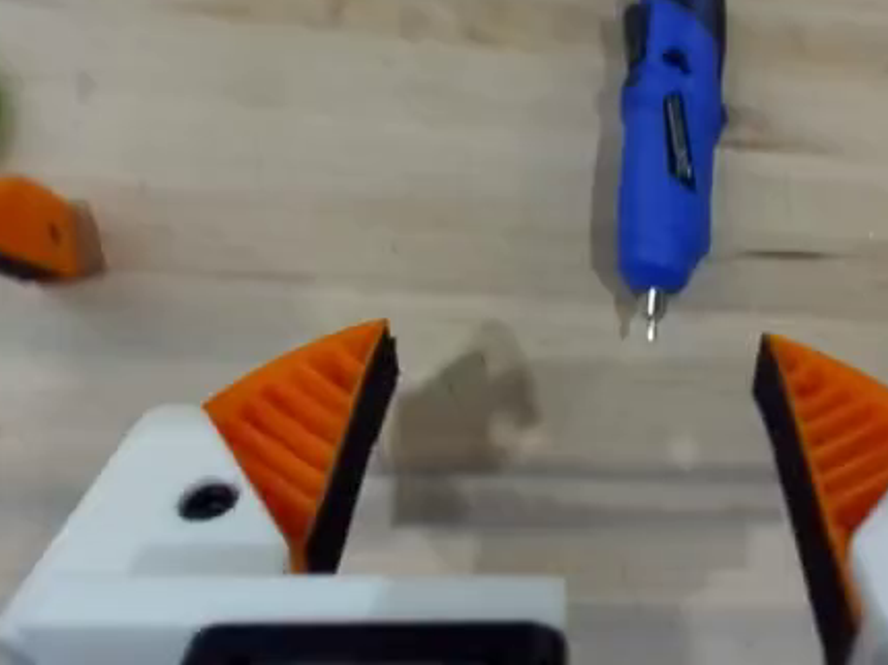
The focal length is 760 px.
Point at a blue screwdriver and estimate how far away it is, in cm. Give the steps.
Pixel: (674, 110)
Edges: (624, 129), (719, 132)
Size in the image = √((719 - 624)² + (132 - 129)²) = 95 px
True size ≈ 4.8 cm
Distance from the camera = focal length · true size / size in the image = 760 · 4.8 / 95 = 38.4 cm
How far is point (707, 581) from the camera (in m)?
0.375
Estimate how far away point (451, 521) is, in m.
0.361
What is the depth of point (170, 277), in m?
0.360
